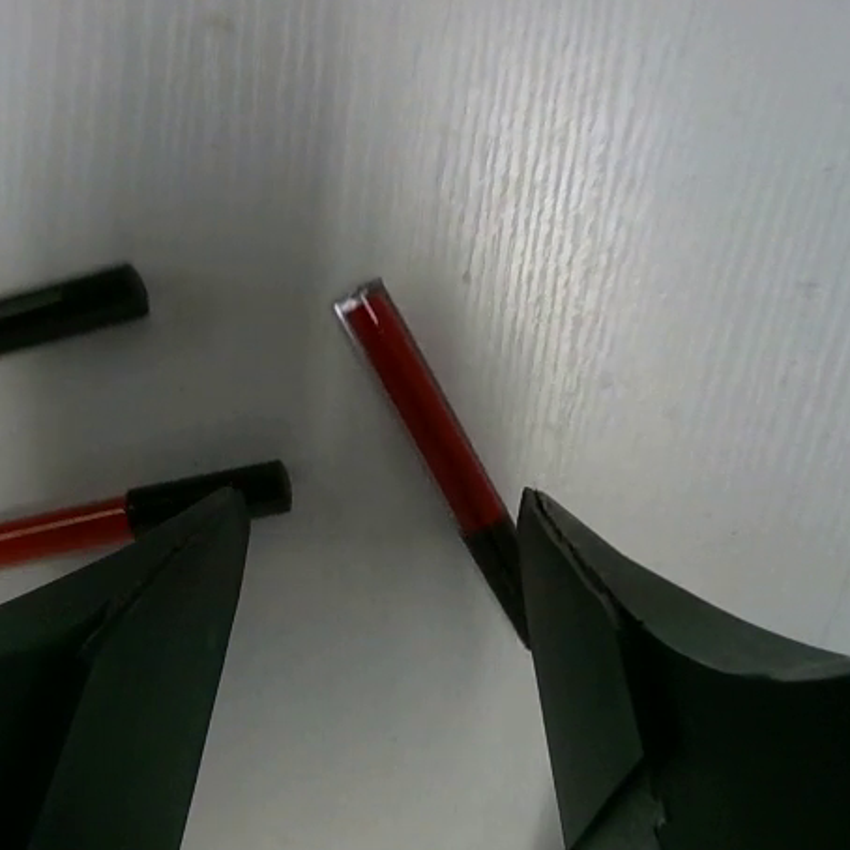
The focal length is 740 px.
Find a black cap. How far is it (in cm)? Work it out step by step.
Position in the image: (109, 296)
Edges: (49, 284), (63, 337)
Size in the image = √((63 − 49)² + (337 − 284)²) = 55 px
True size ≈ 1.2 cm
Distance from the camera = focal length × true size ÷ size in the image = 740 × 1.2 ÷ 55 = 16.1 cm
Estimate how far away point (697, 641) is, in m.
0.08
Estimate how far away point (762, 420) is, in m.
0.19
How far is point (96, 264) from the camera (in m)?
0.17
